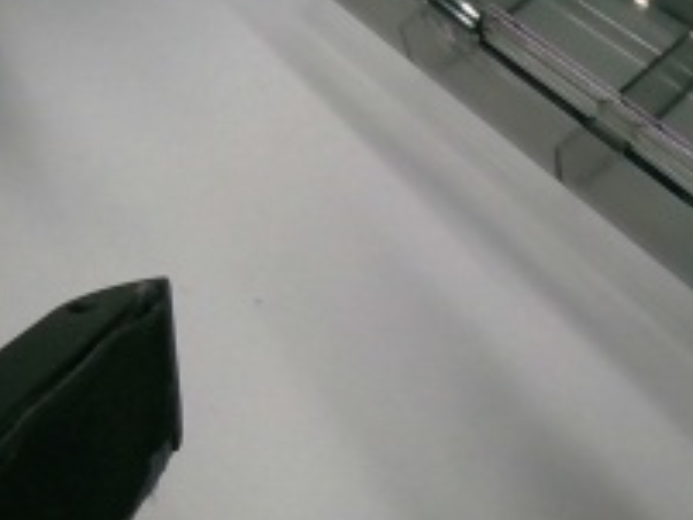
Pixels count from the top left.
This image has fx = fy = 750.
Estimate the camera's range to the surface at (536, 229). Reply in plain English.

In camera coordinates, the surface at (536, 229) has a depth of 18.9 centimetres.

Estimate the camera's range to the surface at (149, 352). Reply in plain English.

In camera coordinates, the surface at (149, 352) has a depth of 8.2 centimetres.

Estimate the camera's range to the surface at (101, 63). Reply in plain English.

In camera coordinates, the surface at (101, 63) has a depth of 26.4 centimetres.

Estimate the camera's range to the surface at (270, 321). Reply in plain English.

In camera coordinates, the surface at (270, 321) has a depth of 19.9 centimetres.

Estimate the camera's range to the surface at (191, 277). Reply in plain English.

In camera coordinates, the surface at (191, 277) has a depth of 21.3 centimetres.

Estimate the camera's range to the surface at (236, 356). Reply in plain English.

In camera coordinates, the surface at (236, 356) has a depth of 19.7 centimetres.

